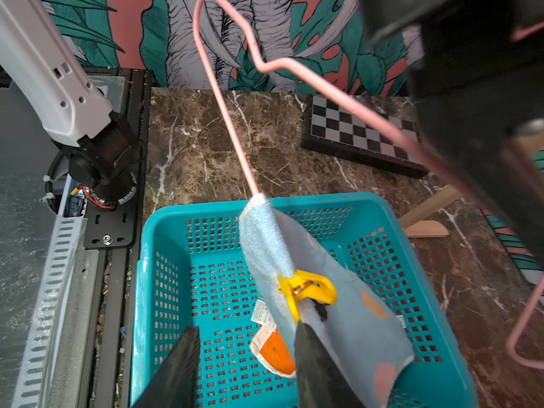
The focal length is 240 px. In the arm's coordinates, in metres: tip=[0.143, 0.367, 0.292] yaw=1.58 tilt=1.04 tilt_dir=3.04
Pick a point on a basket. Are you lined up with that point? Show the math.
Basket: at (196, 287)
Where the gripper would land, going straight down: (209, 356)
Offset right in the picture: about -0.027 m
Offset up in the picture: about 0.085 m
Picture right, in the arm's axes = (cos(yaw), sin(yaw)) = (cos(1.58), sin(1.58)) = (-0.009, 1.000)
Picture up, in the arm's axes = (-sin(yaw), cos(yaw)) = (-1.000, -0.009)
Move = offset right * picture right + offset up * picture up = -0.027 * (-0.009, 1.000) + 0.085 * (-1.000, -0.009) = (-0.085, -0.028) m
Target = tip + move = (0.143, 0.367) + (-0.085, -0.028) = (0.058, 0.339) m
Distance to move = sqrt((-0.085)^2 + (-0.028)^2) = 0.089 m
Lined up (within 0.02 m)? 0.089 >= 0.02, so no
